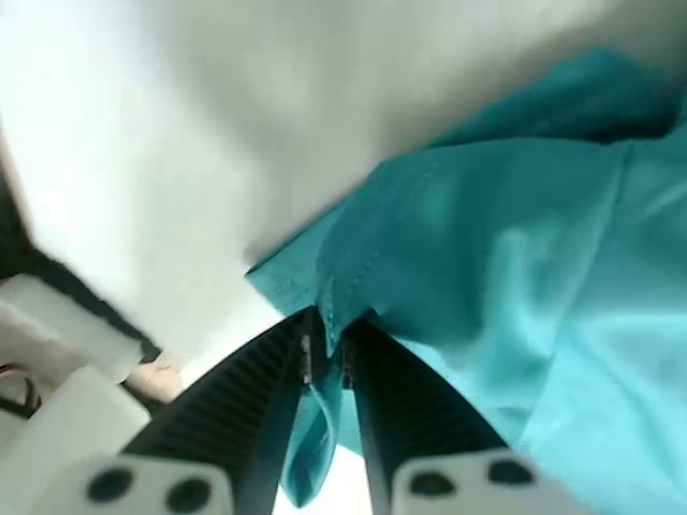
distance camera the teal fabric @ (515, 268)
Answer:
0.12 m
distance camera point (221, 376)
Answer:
0.10 m
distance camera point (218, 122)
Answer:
0.13 m
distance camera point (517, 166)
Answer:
0.11 m
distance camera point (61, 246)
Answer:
0.18 m
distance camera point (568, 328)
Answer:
0.12 m
